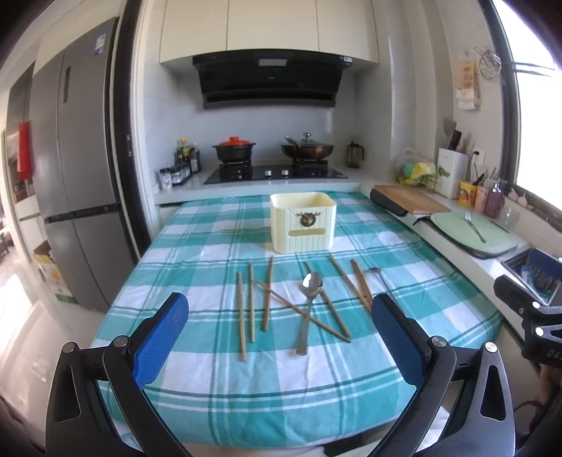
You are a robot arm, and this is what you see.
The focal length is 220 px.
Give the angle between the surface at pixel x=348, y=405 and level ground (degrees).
0°

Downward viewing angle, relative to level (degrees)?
26°

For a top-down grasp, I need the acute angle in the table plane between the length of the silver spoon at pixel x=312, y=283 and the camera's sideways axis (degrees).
83°

